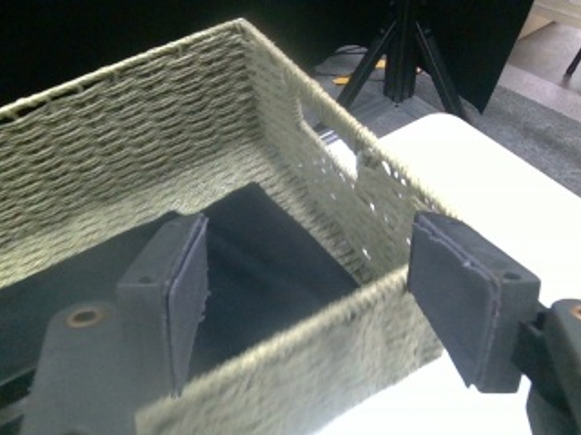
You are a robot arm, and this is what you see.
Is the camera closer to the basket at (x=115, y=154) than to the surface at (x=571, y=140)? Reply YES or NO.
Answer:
YES
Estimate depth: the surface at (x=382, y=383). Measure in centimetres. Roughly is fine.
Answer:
approximately 23 cm
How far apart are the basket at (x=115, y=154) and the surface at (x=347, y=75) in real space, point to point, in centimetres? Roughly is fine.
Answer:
approximately 147 cm
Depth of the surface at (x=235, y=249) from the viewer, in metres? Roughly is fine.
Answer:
approximately 0.30 m
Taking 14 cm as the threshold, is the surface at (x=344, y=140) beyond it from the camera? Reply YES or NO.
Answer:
YES
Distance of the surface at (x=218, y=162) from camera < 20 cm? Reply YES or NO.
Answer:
NO
